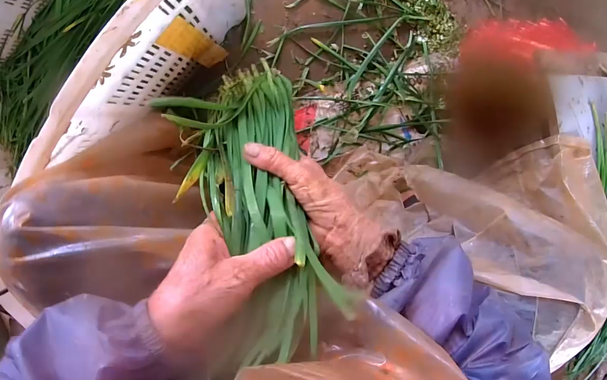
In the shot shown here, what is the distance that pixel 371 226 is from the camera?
26.6cm

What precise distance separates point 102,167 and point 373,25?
1.833ft

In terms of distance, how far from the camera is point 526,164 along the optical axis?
36.5 centimetres

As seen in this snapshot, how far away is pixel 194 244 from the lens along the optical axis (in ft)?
0.692

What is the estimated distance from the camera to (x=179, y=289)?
0.183 m

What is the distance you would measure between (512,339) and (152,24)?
0.499 metres

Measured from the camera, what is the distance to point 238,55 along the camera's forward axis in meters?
0.587

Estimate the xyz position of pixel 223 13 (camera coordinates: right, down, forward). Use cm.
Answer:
(-11.6, -29.9, 46.4)

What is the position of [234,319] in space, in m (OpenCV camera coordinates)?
(-0.047, 0.089, 0.206)

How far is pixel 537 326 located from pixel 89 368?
15.84 inches

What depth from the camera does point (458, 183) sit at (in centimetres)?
37.9

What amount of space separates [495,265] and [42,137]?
51.7 centimetres

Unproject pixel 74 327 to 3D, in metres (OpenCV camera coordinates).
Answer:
(-0.150, 0.087, 0.157)

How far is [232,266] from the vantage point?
0.200 m

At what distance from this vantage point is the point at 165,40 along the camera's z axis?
1.215ft

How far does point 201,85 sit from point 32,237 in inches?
18.68

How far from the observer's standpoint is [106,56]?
0.841 feet

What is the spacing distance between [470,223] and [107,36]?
0.456 metres
